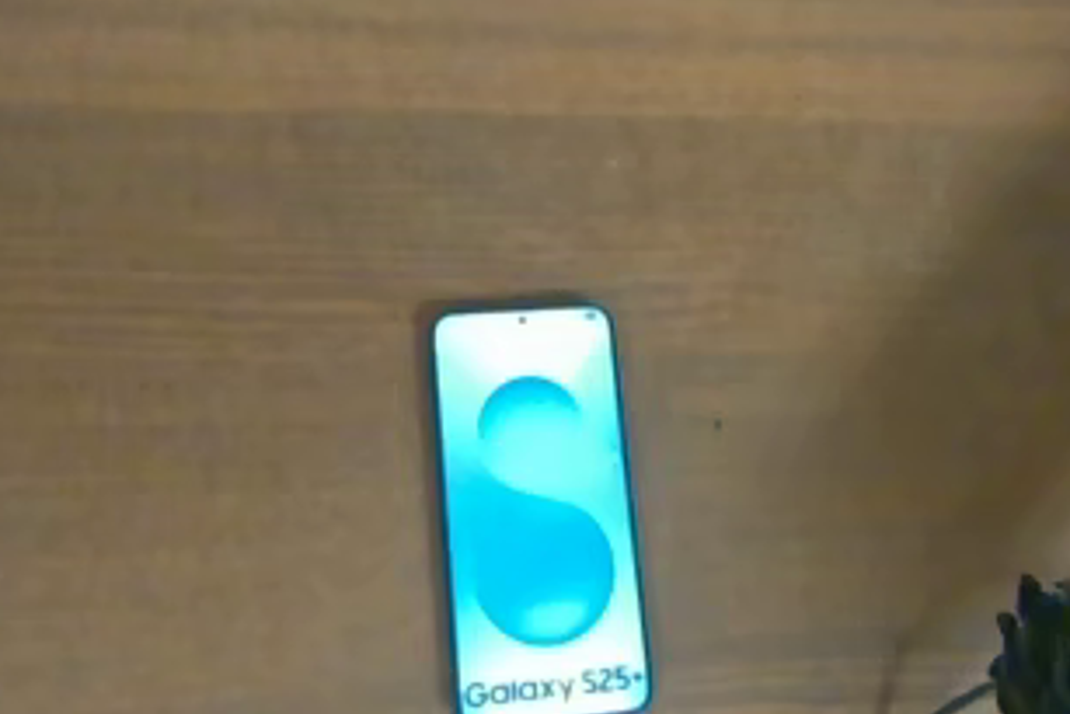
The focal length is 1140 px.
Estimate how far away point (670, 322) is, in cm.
48.4
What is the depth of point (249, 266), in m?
0.456
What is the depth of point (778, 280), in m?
0.499
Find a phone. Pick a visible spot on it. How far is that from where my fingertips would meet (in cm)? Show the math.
Where the fingertips would meet: pixel (496, 631), depth ≈ 9.5 cm
Phone: pixel (541, 513), depth ≈ 44.3 cm
Forward = object depth - fingertip depth = 44.3 - 9.5 = 34.8 cm
Right of the fingertips ≈ 1.4 cm
Down from the fingertips ≈ 7.7 cm
Straight-line distance = sqrt(forward^2 + right^2 + down^2) = sqrt(34.8^2 + 1.4^2 + 7.7^2) = 35.7 cm
